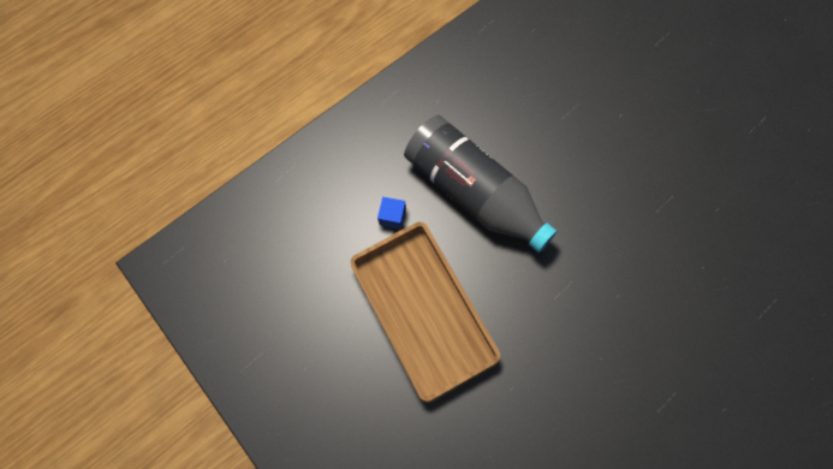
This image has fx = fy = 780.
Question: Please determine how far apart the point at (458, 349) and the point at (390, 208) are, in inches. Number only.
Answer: 7

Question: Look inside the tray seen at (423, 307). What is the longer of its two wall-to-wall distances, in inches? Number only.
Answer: 6

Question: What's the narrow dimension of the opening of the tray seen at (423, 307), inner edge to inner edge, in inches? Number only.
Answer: 3

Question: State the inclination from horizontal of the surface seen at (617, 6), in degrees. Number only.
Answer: 0

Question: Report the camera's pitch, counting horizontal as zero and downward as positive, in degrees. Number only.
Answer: 72

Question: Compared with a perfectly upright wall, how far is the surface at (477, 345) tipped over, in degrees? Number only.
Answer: 89

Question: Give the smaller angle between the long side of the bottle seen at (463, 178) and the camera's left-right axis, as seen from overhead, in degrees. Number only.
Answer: 43

